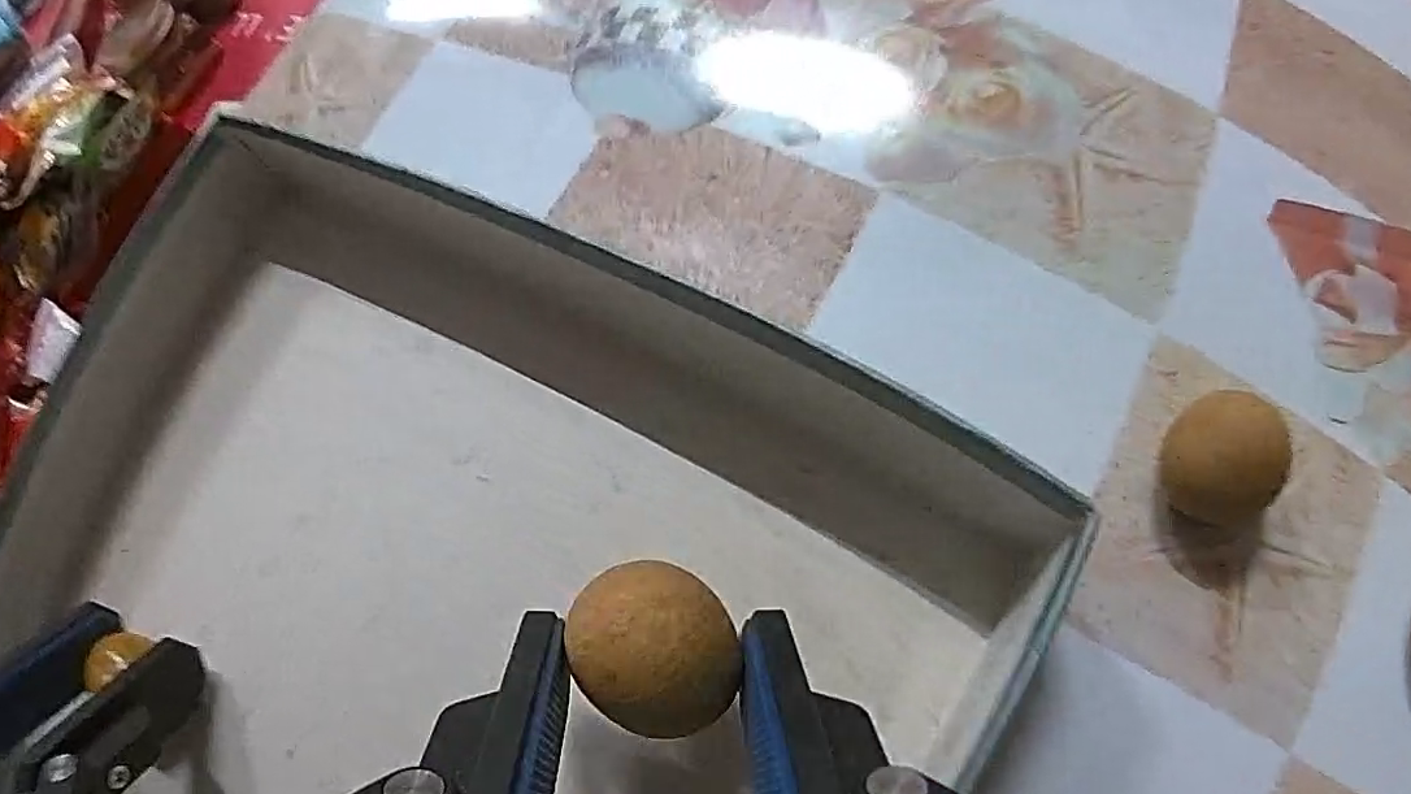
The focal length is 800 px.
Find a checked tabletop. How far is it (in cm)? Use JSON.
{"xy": [1060, 98], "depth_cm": 15.7}
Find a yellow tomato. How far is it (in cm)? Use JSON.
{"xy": [114, 659], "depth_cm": 14.6}
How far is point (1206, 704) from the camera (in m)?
0.120
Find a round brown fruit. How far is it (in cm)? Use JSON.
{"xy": [654, 650], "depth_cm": 10.7}
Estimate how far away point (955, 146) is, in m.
0.161
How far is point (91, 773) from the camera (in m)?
0.114
